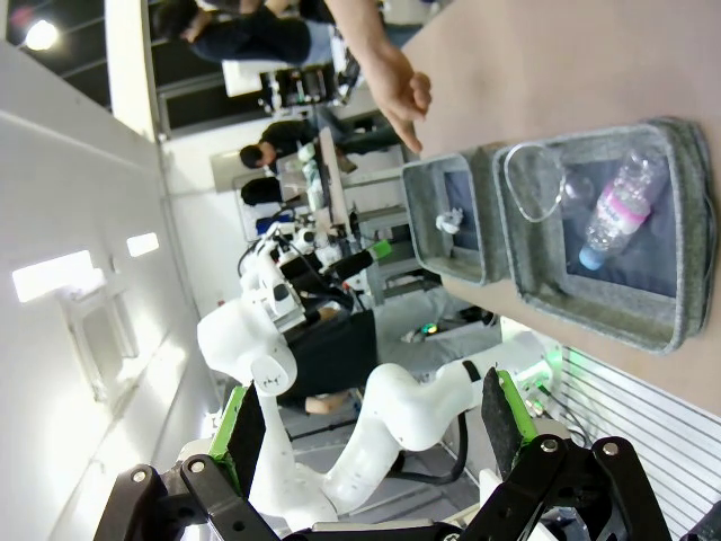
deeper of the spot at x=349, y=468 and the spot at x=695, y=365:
spot at x=349, y=468
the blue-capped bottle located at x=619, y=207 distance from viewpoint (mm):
368
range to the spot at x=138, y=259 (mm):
4101
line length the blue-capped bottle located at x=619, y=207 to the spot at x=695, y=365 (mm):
204
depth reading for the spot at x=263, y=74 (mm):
5215
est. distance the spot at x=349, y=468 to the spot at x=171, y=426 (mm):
3590
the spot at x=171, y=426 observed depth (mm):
3666
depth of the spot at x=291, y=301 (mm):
616
